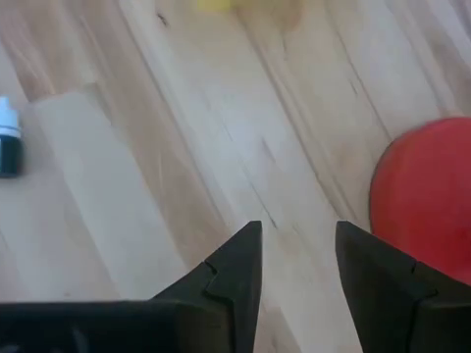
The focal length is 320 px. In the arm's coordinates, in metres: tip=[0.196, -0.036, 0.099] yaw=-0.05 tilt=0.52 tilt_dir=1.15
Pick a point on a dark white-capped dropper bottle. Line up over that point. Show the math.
Dark white-capped dropper bottle: pixel (0, 141)
Going straight down, the gripper lands at: (249, 224)
Error right in the picture ~ -0.149 m
Error up in the picture ~ 0.048 m
Picture right, in the arm's axes = (cos(yaw), sin(yaw)) = (cos(-0.05), sin(-0.05)) = (0.999, -0.050)
Picture up, in the arm's axes = (-sin(yaw), cos(yaw)) = (0.050, 0.999)
Move = error right * picture right + error up * picture up = -0.149 * (0.999, -0.050) + 0.048 * (0.050, 0.999) = (-0.146, 0.055) m
Target = tip + move = (0.196, -0.036) + (-0.146, 0.055) = (0.050, 0.019) m
Length of the move = sqrt((-0.146)**2 + 0.055**2) = 0.156 m
Already lined up (within 0.02 m)? 0.156 >= 0.02, so no
